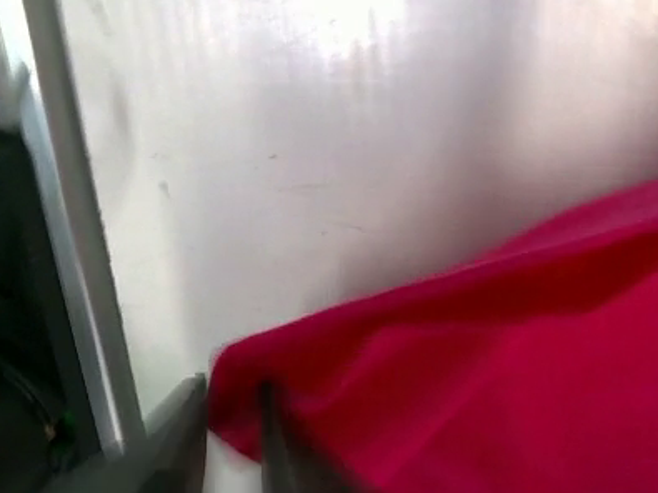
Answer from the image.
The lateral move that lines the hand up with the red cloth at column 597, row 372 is 8 cm right.
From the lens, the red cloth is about 14 cm away.
